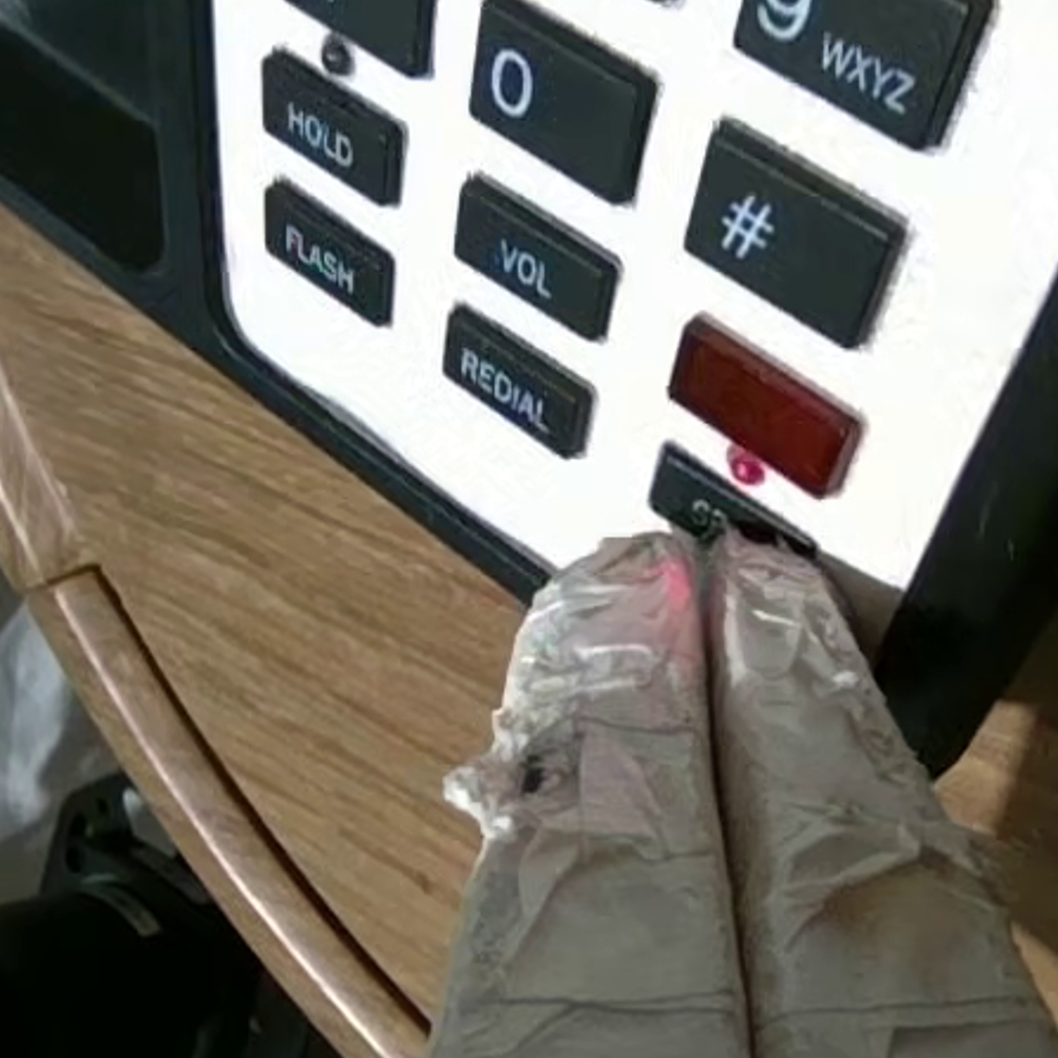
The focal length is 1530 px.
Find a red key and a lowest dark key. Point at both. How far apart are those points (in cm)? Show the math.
Red key: pixel (765, 405), depth ≈ 10.0 cm
Lowest dark key: pixel (713, 505), depth ≈ 11.0 cm
Difference across the image ≈ 0.6 cm
Depth difference = 11.0 - 10.0 = 1.0 cm
Straight-line distance = √(difference across the image² + depth difference²) = √(0.6² + 1.0²) = 1.2 cm
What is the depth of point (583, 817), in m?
0.091
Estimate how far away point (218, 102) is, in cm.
12.2
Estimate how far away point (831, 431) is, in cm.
9.8
